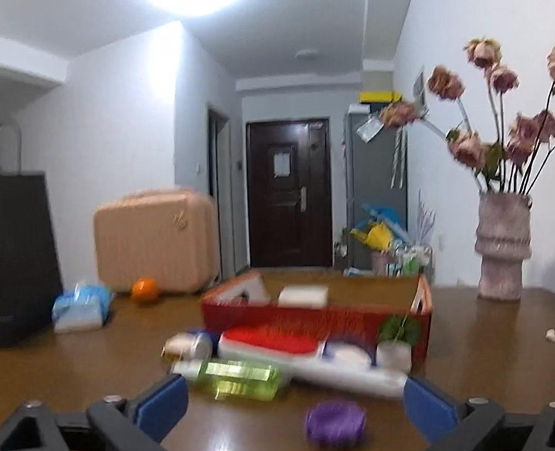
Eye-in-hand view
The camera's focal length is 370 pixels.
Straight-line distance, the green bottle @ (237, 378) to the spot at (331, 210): 16 feet.
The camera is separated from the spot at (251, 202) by 17 feet.
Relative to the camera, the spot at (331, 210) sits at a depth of 17 feet.
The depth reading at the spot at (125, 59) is 10 feet.
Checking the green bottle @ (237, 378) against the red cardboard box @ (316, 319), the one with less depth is the green bottle.
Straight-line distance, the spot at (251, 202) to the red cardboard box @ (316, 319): 16 feet.
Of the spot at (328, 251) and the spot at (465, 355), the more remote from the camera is the spot at (328, 251).
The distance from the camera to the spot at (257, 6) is 9 feet.
